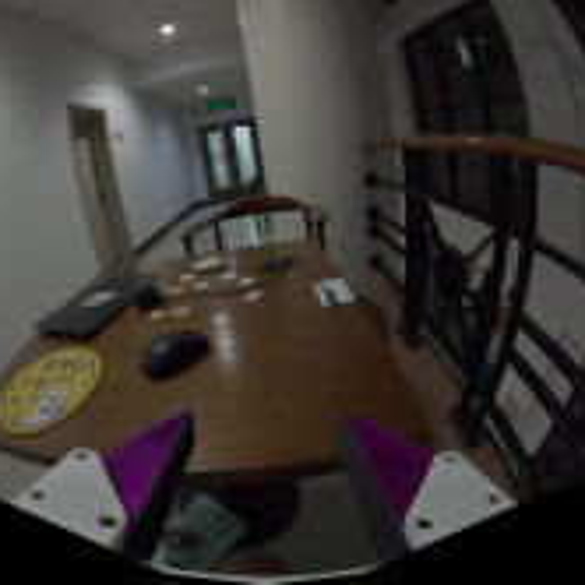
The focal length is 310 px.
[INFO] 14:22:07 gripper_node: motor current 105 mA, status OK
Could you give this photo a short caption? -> A gripper reaches toward a wooden table beside a railing in a dim hallway.
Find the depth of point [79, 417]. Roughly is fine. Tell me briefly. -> Estimated at 31 centimeters.
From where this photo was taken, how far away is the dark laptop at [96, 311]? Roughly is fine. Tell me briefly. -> Roughly 57 centimeters from the viewpoint.
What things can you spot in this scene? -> There is a wooden table with a computer mouse, a round yellow mat, a flat dark laptop, a cable and small scattered pieces, plus a chair, a railing and doors.
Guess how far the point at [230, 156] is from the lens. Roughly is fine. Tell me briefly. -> About 650 centimeters.
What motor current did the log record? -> 105 mA
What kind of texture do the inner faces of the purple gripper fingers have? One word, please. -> Ridged
